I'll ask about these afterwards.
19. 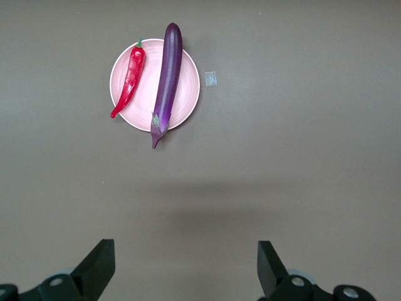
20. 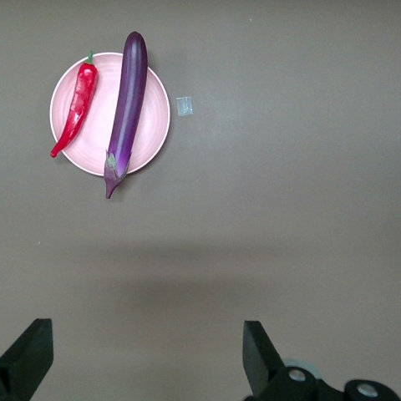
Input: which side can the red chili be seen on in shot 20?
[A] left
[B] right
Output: [A] left
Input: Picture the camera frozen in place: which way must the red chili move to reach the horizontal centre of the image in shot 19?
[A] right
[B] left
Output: [A] right
